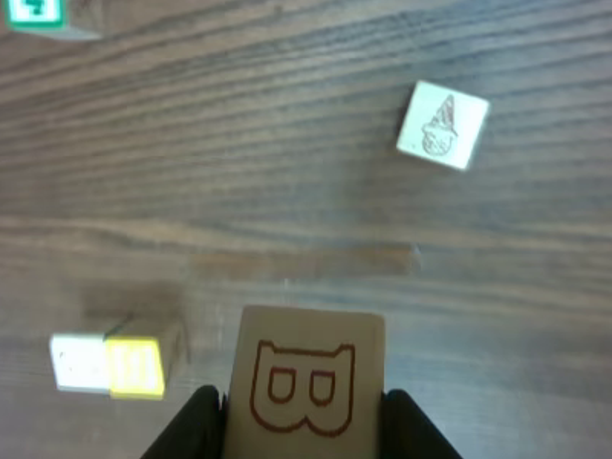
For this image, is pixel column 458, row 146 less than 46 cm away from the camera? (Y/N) Y
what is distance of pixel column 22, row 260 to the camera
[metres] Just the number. 0.288
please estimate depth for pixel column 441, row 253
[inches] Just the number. 9.5
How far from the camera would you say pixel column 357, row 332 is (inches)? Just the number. 3.8
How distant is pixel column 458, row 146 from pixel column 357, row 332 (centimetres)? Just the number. 12.9
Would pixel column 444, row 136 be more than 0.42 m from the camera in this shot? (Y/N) N
